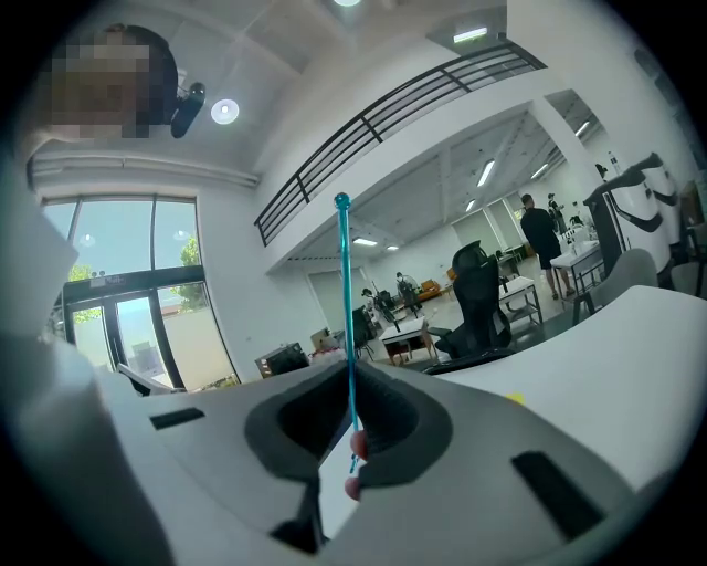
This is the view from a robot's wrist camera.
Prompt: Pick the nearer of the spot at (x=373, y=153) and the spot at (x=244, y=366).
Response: The spot at (x=373, y=153).

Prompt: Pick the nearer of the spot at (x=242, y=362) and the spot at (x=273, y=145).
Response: The spot at (x=242, y=362).

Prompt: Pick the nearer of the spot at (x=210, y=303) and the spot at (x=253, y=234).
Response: The spot at (x=210, y=303).

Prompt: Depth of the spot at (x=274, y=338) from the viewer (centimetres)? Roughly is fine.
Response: Roughly 292 centimeters.

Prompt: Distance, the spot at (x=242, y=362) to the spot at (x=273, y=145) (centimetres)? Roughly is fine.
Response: 434 centimeters or so.

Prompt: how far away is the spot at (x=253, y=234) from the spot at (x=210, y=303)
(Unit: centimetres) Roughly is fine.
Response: ~173 centimeters

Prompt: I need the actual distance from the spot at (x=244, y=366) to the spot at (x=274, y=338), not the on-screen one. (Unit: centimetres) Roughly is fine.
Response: Estimated: 75 centimeters.

